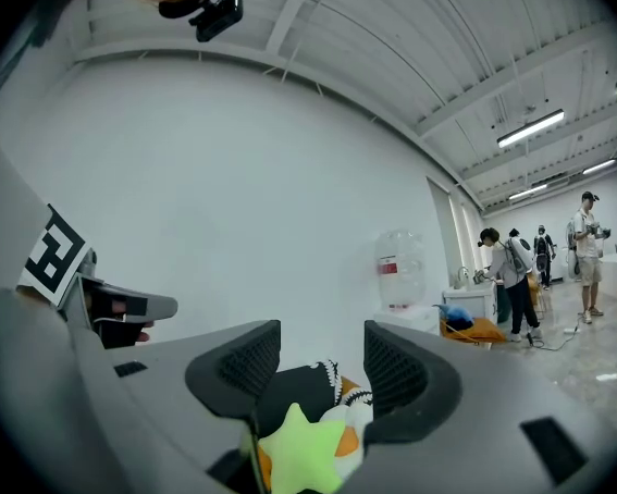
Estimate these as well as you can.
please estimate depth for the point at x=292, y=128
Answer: 95.7 cm.
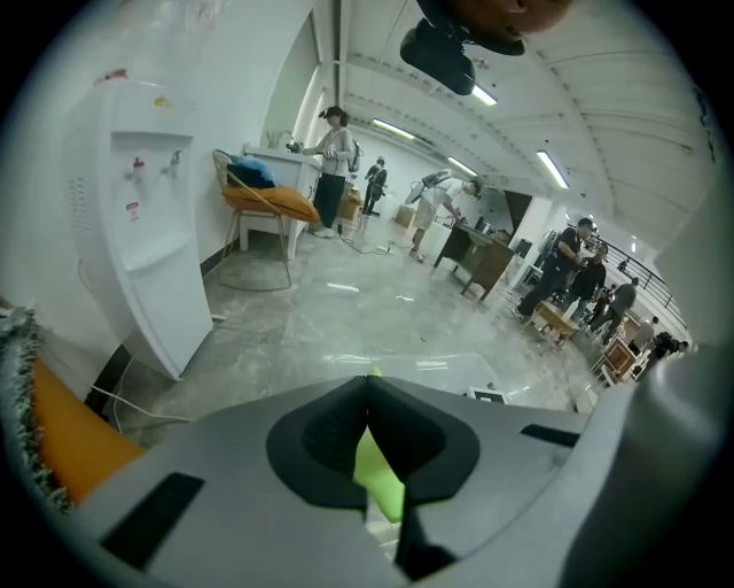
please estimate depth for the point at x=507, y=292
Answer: 323.8 cm.
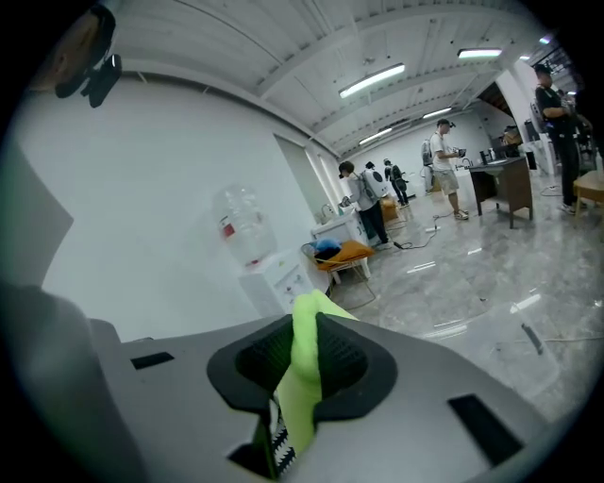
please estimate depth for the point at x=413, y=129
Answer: 350.5 cm.
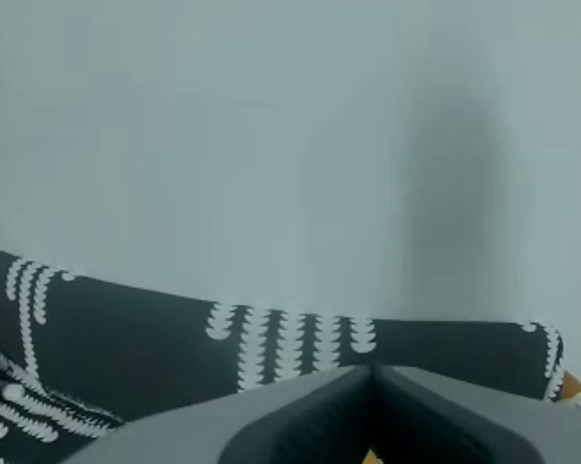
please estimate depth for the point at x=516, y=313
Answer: 46.9 cm.
